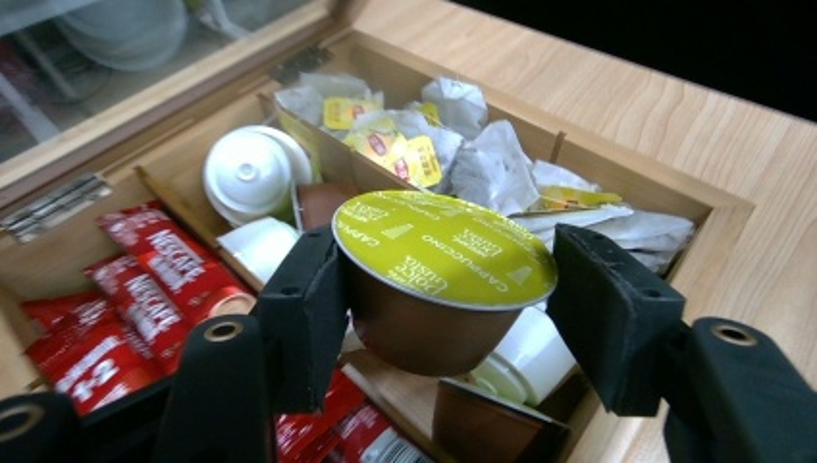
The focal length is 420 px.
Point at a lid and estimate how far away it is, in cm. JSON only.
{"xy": [432, 244], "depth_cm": 8.6}
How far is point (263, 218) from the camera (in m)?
0.191
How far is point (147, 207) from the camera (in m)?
0.195
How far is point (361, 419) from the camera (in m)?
0.123
